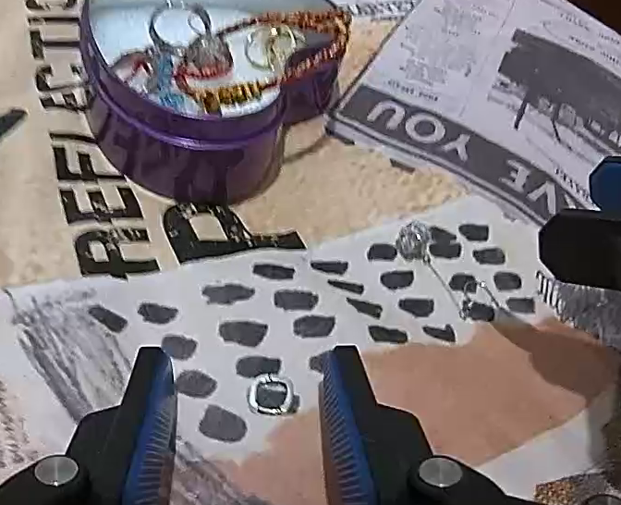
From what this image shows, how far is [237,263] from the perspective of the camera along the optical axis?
0.160 m

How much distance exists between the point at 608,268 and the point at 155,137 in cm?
12.6

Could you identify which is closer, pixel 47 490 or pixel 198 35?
pixel 47 490

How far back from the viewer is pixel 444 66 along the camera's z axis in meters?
0.244

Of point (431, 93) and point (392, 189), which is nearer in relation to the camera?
point (392, 189)

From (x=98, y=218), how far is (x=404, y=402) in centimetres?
9.8

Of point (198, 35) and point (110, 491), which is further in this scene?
point (198, 35)

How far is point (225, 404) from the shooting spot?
0.131 meters

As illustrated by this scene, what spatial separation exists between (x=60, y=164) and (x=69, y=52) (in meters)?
0.070

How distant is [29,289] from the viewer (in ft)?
0.433

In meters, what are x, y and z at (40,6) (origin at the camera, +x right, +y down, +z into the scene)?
(-0.112, -0.104, 0.203)

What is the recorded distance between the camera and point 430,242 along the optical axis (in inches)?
7.18

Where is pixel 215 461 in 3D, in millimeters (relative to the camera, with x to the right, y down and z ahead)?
(-20, 47, 121)

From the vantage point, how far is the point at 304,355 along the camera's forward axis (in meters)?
0.143

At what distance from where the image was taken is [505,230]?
0.623 feet

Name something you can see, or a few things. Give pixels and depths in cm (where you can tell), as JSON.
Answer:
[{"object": "small silver ring", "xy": [271, 396]}, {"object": "purple heart-shaped tin", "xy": [200, 89], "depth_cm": 16.9}]

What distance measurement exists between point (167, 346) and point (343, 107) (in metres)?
0.123

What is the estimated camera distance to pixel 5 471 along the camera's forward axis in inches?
4.12
